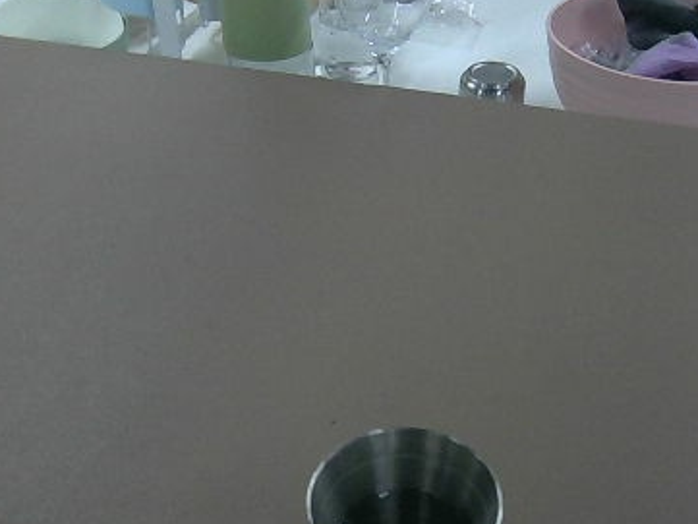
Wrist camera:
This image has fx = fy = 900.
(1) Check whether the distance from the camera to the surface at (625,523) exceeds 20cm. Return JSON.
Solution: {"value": true}
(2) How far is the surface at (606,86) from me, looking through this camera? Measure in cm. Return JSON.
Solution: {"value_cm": 68.1}
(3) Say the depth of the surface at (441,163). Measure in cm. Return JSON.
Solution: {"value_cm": 56.2}
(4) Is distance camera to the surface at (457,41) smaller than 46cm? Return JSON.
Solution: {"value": false}
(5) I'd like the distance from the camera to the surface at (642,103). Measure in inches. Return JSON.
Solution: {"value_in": 26.6}
